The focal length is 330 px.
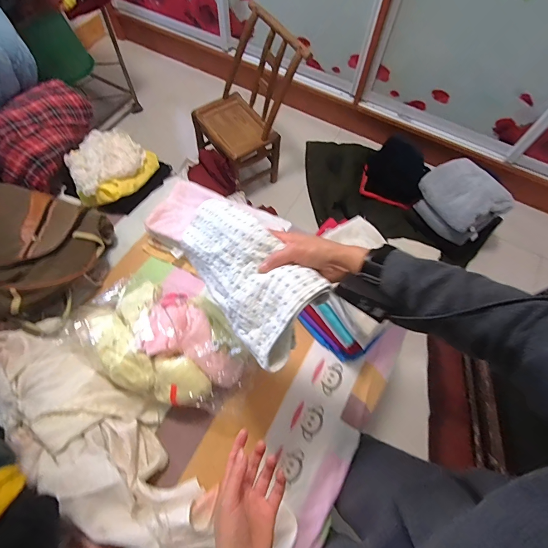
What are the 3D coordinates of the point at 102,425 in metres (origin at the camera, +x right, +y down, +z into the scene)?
(-0.357, 0.315, 0.682)

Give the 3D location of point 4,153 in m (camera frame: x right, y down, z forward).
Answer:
(-0.869, -0.388, 1.057)

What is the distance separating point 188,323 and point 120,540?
1.277 feet

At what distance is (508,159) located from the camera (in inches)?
76.72

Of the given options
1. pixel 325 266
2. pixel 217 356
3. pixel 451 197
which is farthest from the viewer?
pixel 451 197

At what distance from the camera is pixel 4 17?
1.33m

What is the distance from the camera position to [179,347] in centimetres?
67.5

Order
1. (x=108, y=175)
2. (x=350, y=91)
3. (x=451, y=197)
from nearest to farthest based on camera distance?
(x=108, y=175)
(x=451, y=197)
(x=350, y=91)

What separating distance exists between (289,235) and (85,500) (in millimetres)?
595

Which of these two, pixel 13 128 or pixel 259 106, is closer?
pixel 13 128

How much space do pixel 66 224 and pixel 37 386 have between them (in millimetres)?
434

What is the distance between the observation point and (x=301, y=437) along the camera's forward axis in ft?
2.47

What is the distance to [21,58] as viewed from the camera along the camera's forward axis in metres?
1.30

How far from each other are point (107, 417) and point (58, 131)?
104.2 centimetres

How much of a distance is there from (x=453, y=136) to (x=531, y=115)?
366mm

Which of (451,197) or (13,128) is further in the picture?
(451,197)

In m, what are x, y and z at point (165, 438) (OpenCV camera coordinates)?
(-0.246, 0.372, 0.742)

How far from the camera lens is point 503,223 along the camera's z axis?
196.7cm

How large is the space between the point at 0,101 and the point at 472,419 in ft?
7.29

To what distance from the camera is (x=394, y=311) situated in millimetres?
389

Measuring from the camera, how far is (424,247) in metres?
1.68

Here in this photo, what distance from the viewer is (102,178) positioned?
106.9 cm
